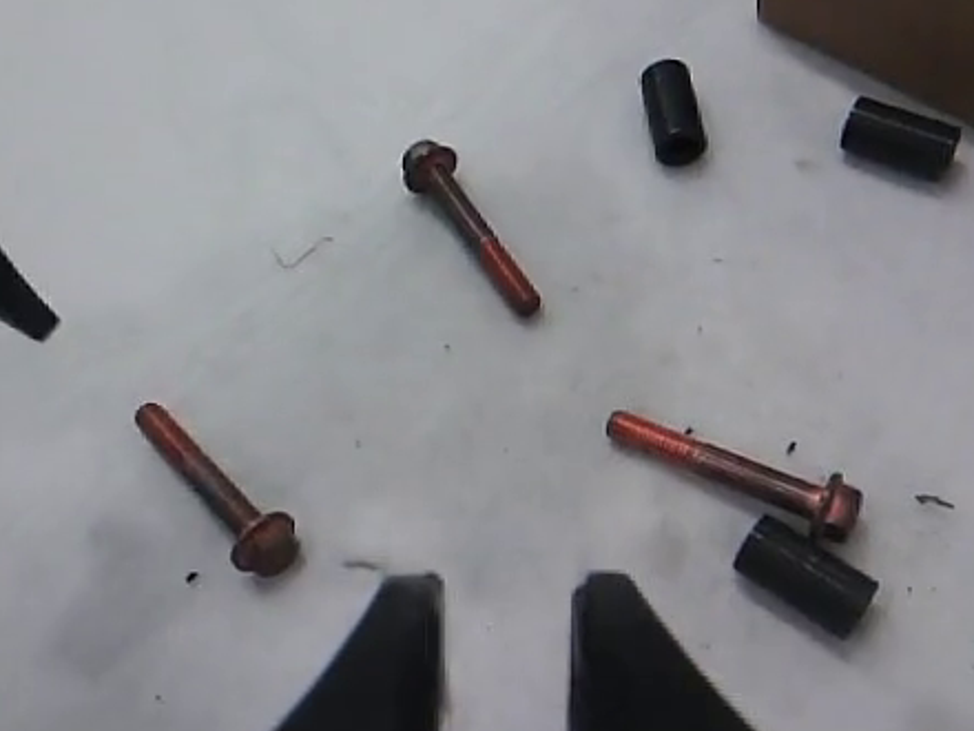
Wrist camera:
Edge to edge, the black sleeve at <804, 577> spans 0.7 inches.
From where the picture was taken, the black sleeve at <804, 577> is about 11.2 inches away.
From where the picture was taken, the bolt at <736, 472> is about 12.0 inches away.
